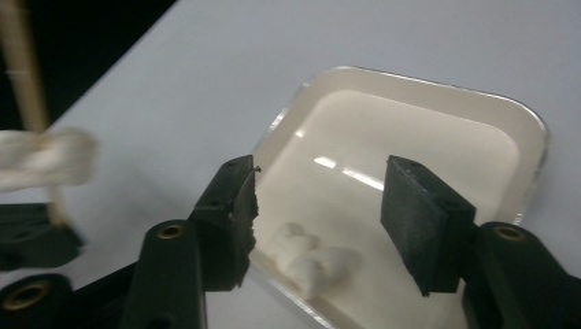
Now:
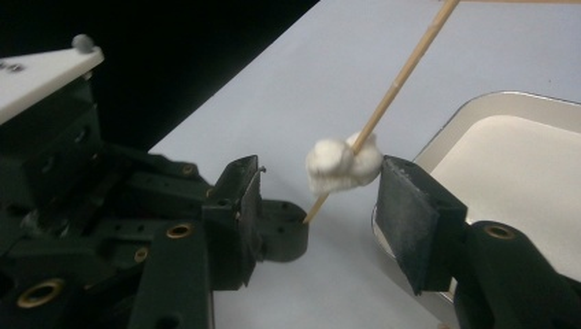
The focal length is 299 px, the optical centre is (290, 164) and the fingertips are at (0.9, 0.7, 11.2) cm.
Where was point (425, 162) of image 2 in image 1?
[271, 146]
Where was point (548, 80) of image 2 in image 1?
[381, 53]
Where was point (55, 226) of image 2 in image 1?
out of view
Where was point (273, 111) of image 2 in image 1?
[144, 105]
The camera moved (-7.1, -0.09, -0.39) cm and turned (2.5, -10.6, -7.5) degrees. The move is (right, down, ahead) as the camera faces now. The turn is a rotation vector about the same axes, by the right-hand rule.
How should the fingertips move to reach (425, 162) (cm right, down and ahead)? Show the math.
In image 1: (271, 146)
Lens distortion: small
Without the rotation = (271, 146) rotated by (-2.5, 10.6, 7.5) degrees = (328, 160)
Parallax in x = 328 - 425 = -97 px
Pixels from centre = 328 - 290 = 38 px
Depth = (focal length * move right - pixels from centre * move ahead) / parallax = (299 * (-7.1) - 38 * (-0.39)) / (-97) = (-2122.9 - (-14.82)) / (-97) = -2108.08 / (-97) = 21.7 cm
Right of the camera = (x - centre x) * depth / focal length = (425 - 290) * 21.7 / 299 = 9.8 cm
Down from the camera = (y - centre y) * depth / focal length = (162 - 164) * 21.7 / 299 = -0.1 cm
Offset = (right, down, depth) - fingertips = (9.8, -0.1, 21.7) - (0.9, 0.7, 11.2) = (8.9, -0.8, 10.5) cm
Between the fingers? no
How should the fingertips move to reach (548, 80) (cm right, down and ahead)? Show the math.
In image 1: (381, 53)
Lens distortion: small
Without the rotation = (381, 53) rotated by (-2.5, 10.6, 7.5) degrees = (458, 77)
Parallax in x = 458 - 548 = -90 px
Pixels from centre = 458 - 290 = 168 px
Depth = (focal length * move right - pixels from centre * move ahead) / parallax = (299 * (-7.1) - 168 * (-0.39)) / (-90) = (-2122.9 - (-65.52)) / (-90) = -2057.38 / (-90) = 22.9 cm
Right of the camera ≈ 20.0 cm
Down from the camera ≈ -6.5 cm
Offset = (right, down, depth) - fingertips = (20.0, -6.5, 22.9) - (0.9, 0.7, 11.2) = (19.1, -7.2, 11.7) cm
Between the fingers? no
